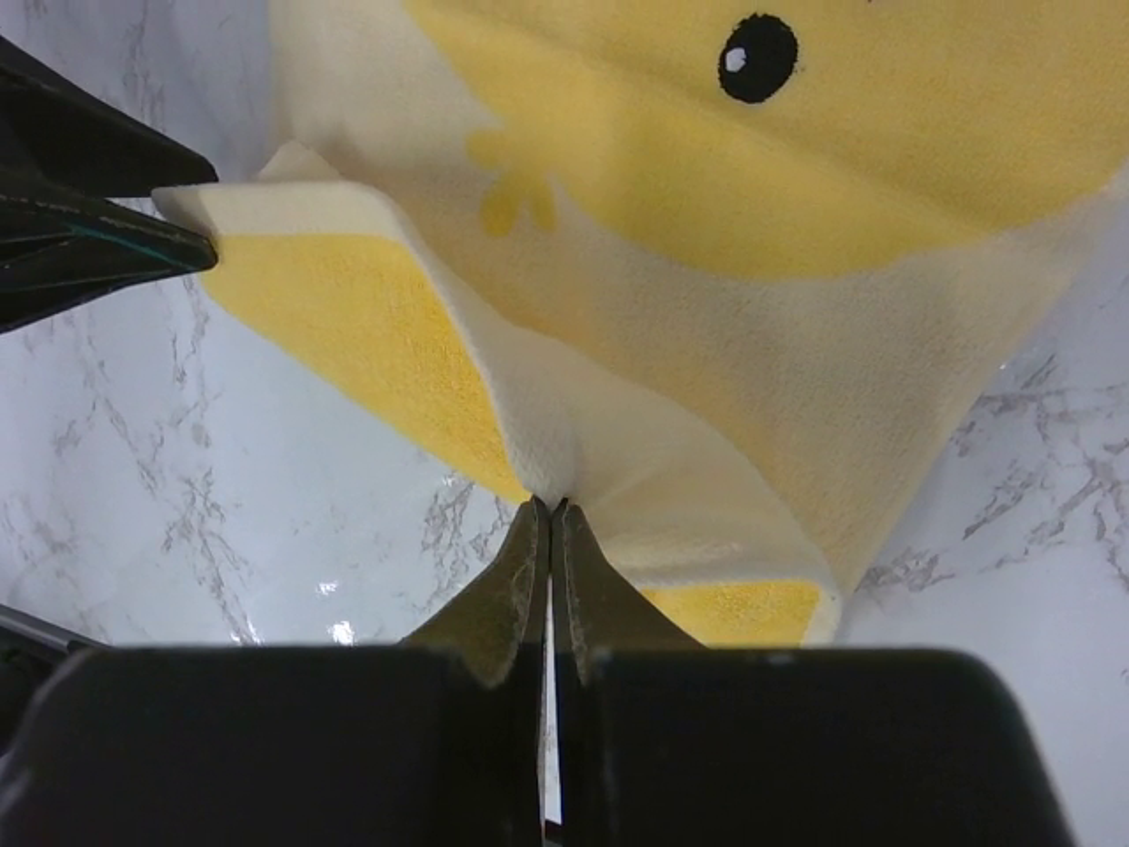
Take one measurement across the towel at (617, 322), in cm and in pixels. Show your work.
Real span ~ 24.9 cm
Endpoints: (244, 322), (1034, 322)
Span in the image = 1034 - 244 = 790 px
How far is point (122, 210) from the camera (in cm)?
21.5
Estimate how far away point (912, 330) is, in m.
0.179
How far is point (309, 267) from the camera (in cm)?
22.8
